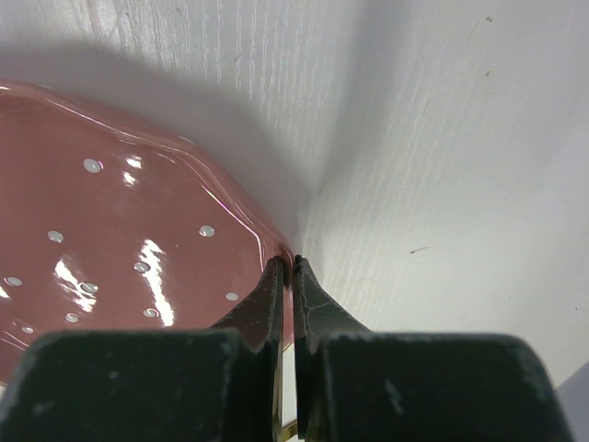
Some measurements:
[request] Please report the distance between the lens and the point at [11, 118]. Report lengths in cm. A rough figure will do. Leave out the unit.
[reply] 12
[request] How far from the point at [317, 218] is the point at [11, 118] in cm? A rough figure will do. Leave out the unit.
[reply] 11
[request] Who's closer to the camera, the point at [23, 52] or the point at [317, 218]?
[reply] point at [23, 52]
[request] Between the point at [52, 122] and the point at [4, 208], what's closest to the camera?
[reply] point at [52, 122]
[request] I'd like the distance from the camera to the point at [488, 124]. Report lengths in cm. A rough figure will do. Leave out the unit.
[reply] 13
[request] How far does the camera sit from the point at [41, 45] in cm? A rough figure will do. Leave out the unit.
[reply] 11
